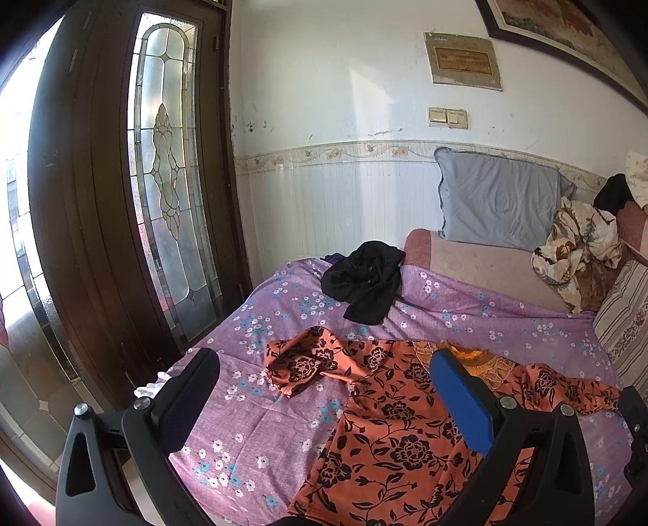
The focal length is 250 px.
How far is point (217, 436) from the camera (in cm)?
37.5
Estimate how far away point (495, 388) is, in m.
0.427
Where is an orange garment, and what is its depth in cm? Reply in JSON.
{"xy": [395, 463], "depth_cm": 31.6}
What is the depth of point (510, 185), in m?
0.687
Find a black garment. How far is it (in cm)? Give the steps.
Pixel: (365, 280)
Opposite edges: (332, 266), (395, 293)
Size in the image = sqrt((395 - 332)^2 + (293 - 266)^2) = 69 px
Real size ≈ 24.0 cm
Depth = focal length * real size / size in the image = 250 * 24.0 / 69 = 87.0 cm
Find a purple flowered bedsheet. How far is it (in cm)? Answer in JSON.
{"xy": [253, 446], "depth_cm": 36.2}
